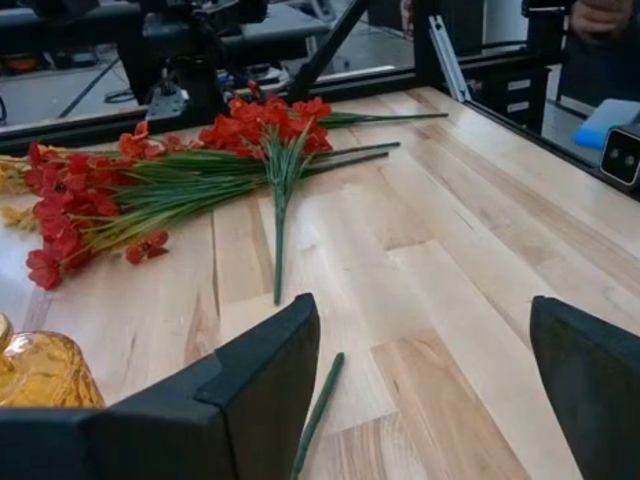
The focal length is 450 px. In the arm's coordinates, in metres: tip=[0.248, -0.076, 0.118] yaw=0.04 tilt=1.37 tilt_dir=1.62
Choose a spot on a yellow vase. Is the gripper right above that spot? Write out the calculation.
Yellow vase: at (7, 370)
Going straight down, the gripper lands: below the image
Error right in the image ≈ -0.152 m
Error up in the image ≈ 0.028 m
Image right, in the arm's axes = (cos(yaw), sin(yaw)) = (cos(0.04), sin(0.04)) = (0.999, 0.040)
Image up, in the arm's axes = (-sin(yaw), cos(yaw)) = (-0.040, 0.999)
Move = error right × image right + error up × image up = -0.152 × (0.999, 0.040) + 0.028 × (-0.040, 0.999) = (-0.153, 0.022) m
Goal = tip + move = (0.248, -0.076) + (-0.153, 0.022) = (0.095, -0.054) m
Distance to move = √((-0.153)² + 0.022²) = 0.155 m
Lined up (within 0.02 m)? 0.155 ≥ 0.02, so no
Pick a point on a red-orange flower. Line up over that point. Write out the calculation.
Red-orange flower: at (149, 248)
Going straight down, the gripper lands: below the image
Error right in the image ≈ -0.219 m
Error up in the image ≈ 0.229 m
Image right, in the arm's axes = (cos(yaw), sin(yaw)) = (cos(0.04), sin(0.04)) = (0.999, 0.040)
Image up, in the arm's axes = (-sin(yaw), cos(yaw)) = (-0.040, 0.999)
Move = error right × image right + error up × image up = -0.219 × (0.999, 0.040) + 0.229 × (-0.040, 0.999) = (-0.228, 0.220) m
Goal = tip + move = (0.248, -0.076) + (-0.228, 0.220) = (0.020, 0.144) m
Distance to move = √((-0.228)² + 0.220²) = 0.317 m
Lined up already (within 0.02 m)? 0.317 ≥ 0.02, so no
